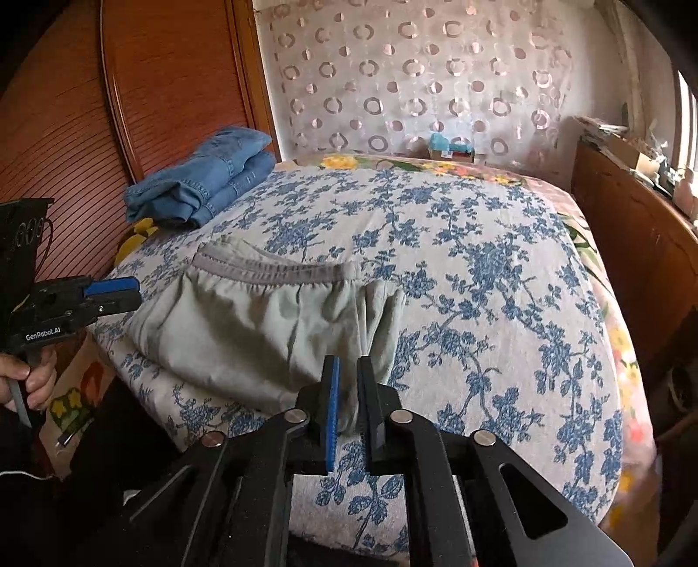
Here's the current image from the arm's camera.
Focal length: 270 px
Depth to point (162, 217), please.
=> 353 mm or so.
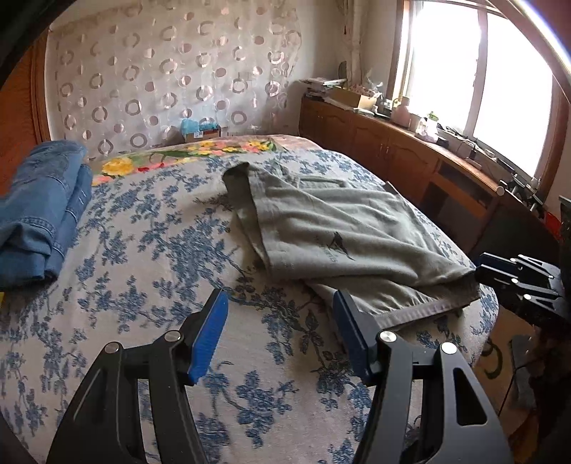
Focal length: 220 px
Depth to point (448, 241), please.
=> 262 mm or so.
